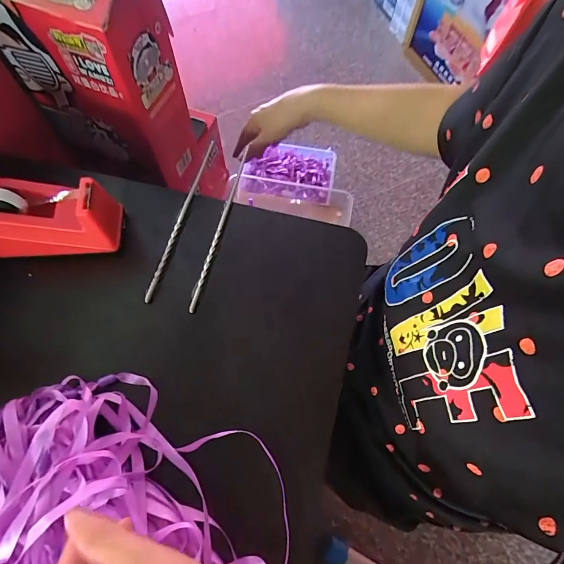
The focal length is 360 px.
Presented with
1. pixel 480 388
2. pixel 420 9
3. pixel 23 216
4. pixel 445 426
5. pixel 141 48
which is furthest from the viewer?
pixel 420 9

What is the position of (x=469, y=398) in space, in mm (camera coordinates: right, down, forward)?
(125, 78, 234)

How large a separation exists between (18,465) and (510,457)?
370mm

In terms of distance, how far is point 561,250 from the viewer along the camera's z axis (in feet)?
0.60

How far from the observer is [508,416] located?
20.7cm

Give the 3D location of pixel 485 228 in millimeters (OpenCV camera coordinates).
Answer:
(135, -34, 242)

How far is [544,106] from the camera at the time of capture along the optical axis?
0.739 feet

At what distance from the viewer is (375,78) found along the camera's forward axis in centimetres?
212.2

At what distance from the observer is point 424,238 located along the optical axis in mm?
301

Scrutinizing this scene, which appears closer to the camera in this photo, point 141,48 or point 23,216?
point 23,216

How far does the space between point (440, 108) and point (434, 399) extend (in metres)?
0.38

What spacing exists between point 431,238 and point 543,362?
133 mm

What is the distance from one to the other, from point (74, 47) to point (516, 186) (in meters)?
0.48

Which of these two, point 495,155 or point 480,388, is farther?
point 495,155

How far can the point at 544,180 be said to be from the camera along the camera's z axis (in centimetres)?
20.9

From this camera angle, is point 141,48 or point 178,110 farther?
point 178,110

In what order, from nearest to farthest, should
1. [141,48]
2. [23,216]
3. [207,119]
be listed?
[23,216] < [141,48] < [207,119]

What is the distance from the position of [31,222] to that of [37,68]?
26.9cm

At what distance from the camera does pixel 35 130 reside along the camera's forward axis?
23.08 inches

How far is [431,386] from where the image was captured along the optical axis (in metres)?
0.26

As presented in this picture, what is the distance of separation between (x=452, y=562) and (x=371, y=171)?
1.33 metres

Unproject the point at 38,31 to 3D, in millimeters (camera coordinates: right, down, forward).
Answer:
(-283, -289, 431)

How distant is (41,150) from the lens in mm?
614
